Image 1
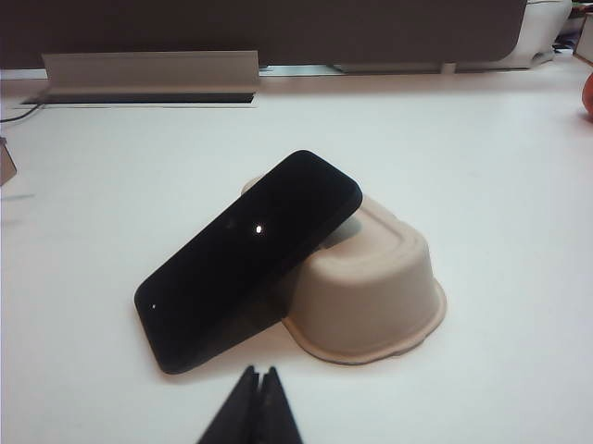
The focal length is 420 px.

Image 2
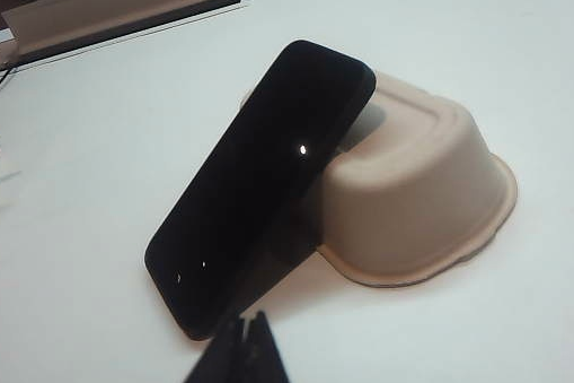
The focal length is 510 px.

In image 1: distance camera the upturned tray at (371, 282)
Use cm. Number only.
24.1
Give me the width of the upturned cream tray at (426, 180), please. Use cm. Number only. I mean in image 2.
8.5
